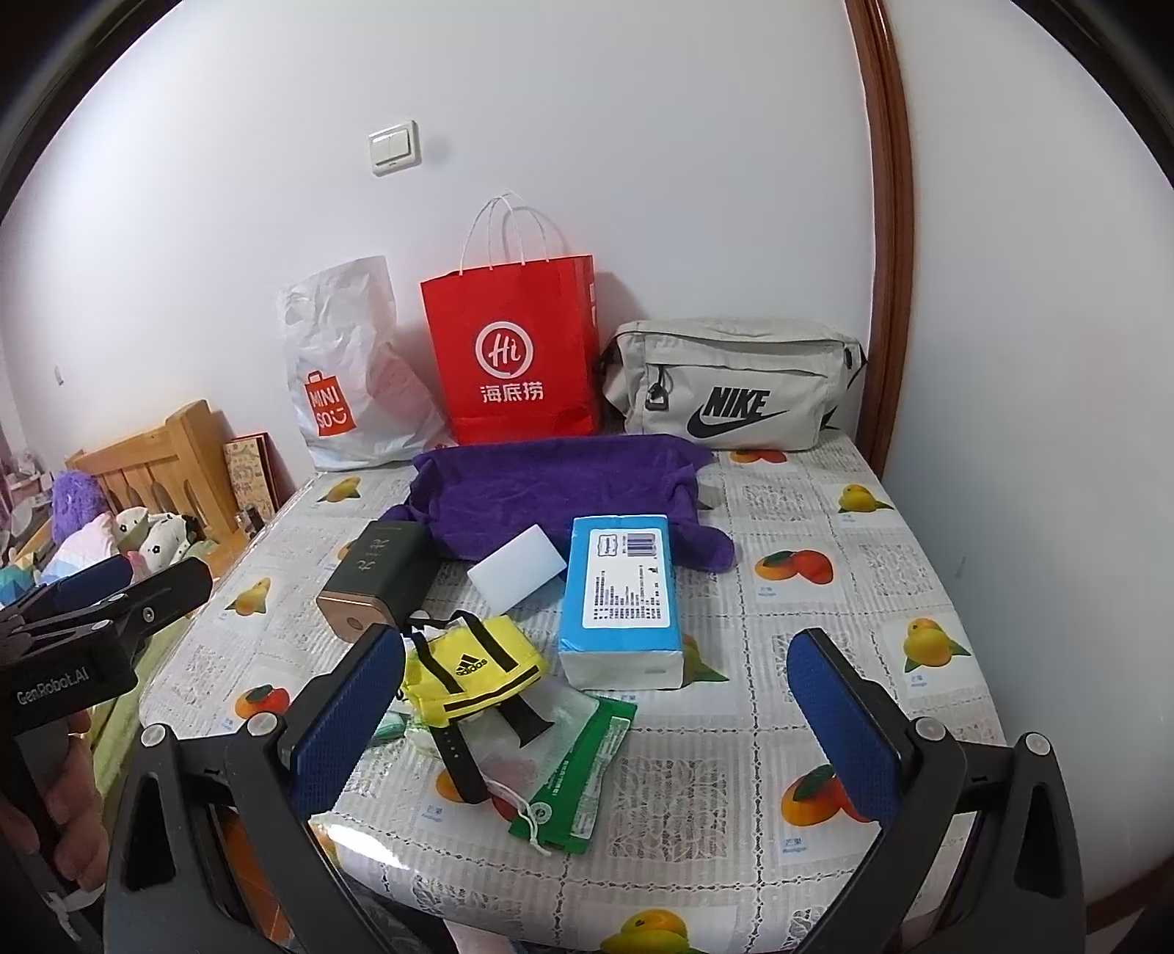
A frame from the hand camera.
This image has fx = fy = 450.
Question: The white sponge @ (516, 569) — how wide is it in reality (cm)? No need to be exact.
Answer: 5 centimetres

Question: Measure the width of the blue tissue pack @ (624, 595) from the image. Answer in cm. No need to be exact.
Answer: 9 centimetres

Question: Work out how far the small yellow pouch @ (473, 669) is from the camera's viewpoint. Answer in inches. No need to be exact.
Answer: 12 inches

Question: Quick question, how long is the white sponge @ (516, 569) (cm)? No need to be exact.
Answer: 8 centimetres

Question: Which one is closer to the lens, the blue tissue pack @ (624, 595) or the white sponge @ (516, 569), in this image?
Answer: The blue tissue pack

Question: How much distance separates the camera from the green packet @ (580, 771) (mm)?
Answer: 272 millimetres

